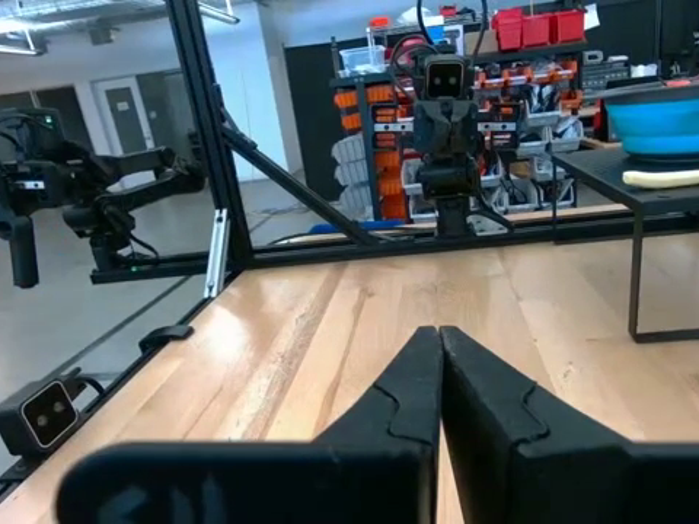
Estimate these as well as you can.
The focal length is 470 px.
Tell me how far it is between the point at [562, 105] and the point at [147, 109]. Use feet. 14.1 feet
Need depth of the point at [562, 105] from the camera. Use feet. 7.0 feet
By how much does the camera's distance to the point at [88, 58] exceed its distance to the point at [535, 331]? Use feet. 14.7 feet
